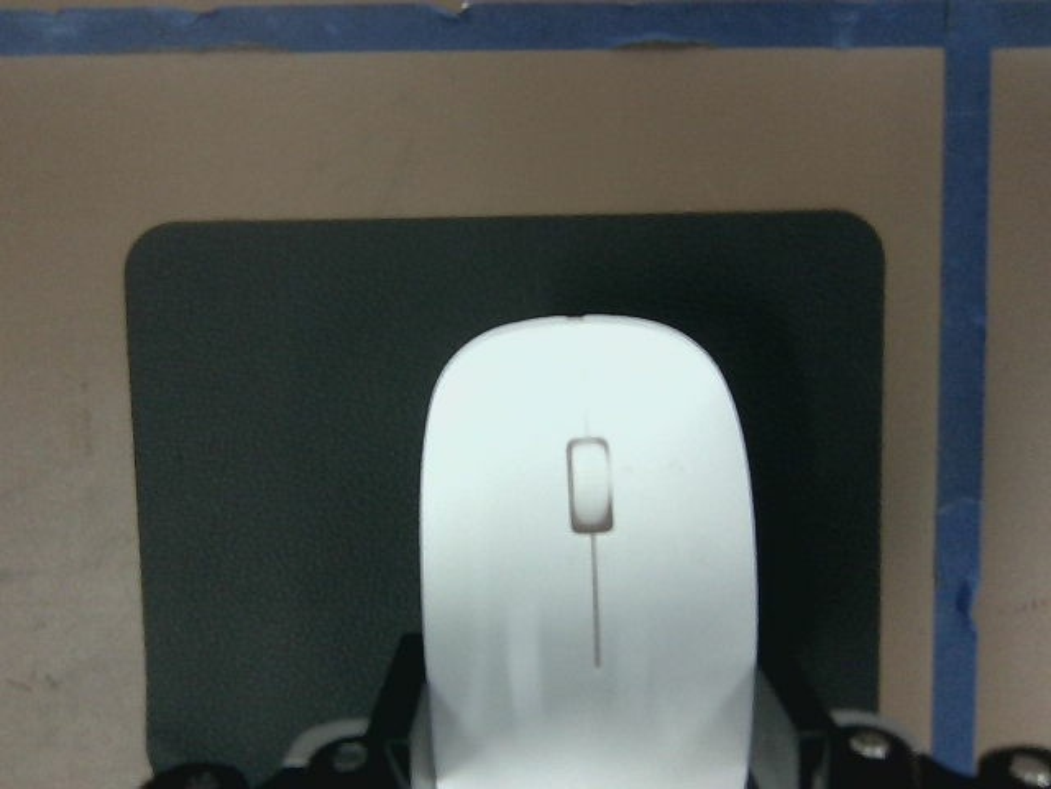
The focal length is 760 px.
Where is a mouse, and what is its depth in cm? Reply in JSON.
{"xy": [588, 525], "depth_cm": 13.4}
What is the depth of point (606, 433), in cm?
13.4
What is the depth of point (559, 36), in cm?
16.1
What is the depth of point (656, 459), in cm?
13.5
